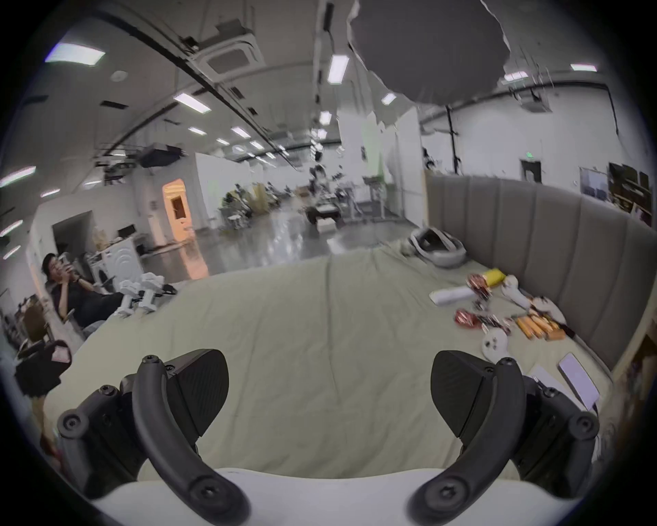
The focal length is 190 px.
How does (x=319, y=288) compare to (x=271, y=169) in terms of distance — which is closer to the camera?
(x=319, y=288)

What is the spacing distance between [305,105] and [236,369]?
8.052 m

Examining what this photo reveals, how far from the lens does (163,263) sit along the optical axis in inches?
150.57

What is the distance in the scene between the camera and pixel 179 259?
377.1 cm

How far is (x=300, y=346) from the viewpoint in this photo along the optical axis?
1.483ft

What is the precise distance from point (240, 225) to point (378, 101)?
20.083 feet

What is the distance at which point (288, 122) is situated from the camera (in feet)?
20.031

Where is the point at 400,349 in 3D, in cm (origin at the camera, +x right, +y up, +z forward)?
(16.3, -19.4, 39.6)

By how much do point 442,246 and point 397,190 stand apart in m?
3.065

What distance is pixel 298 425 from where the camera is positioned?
262mm

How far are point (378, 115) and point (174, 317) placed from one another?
731.8 cm

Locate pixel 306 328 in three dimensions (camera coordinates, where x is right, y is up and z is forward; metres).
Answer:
(-0.062, -0.178, 0.513)

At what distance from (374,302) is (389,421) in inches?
14.23

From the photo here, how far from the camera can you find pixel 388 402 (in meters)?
0.284

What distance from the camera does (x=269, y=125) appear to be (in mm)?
6082

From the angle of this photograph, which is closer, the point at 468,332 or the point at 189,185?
the point at 468,332

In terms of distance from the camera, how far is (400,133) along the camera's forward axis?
8.445 ft

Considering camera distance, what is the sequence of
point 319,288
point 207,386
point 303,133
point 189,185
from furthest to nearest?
1. point 303,133
2. point 189,185
3. point 319,288
4. point 207,386

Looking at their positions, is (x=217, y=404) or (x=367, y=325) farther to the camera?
(x=367, y=325)

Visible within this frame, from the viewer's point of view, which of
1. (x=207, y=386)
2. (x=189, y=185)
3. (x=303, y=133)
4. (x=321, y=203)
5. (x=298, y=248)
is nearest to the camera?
(x=207, y=386)

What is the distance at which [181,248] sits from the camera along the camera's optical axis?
4765mm

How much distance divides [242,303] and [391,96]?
25.245ft

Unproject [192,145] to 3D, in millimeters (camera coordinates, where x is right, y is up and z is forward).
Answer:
(-5082, 4383, 5206)
